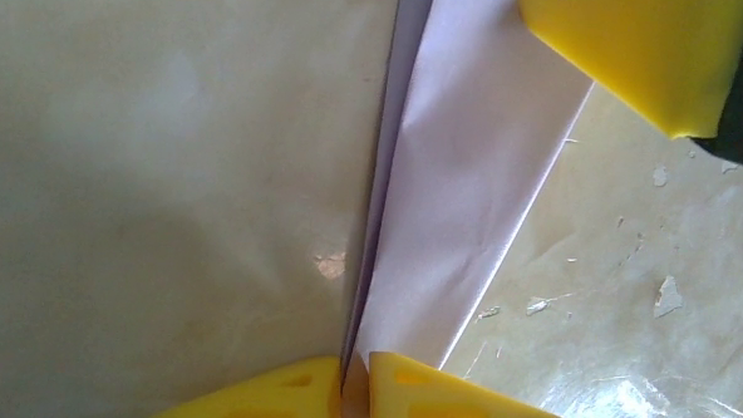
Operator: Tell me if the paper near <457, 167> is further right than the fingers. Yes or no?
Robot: Yes
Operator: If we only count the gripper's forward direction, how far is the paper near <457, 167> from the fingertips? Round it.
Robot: 2 cm forward.
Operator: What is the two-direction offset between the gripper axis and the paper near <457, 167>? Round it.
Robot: 2 cm right / 3 cm up.
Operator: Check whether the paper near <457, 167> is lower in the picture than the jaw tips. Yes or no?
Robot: No.
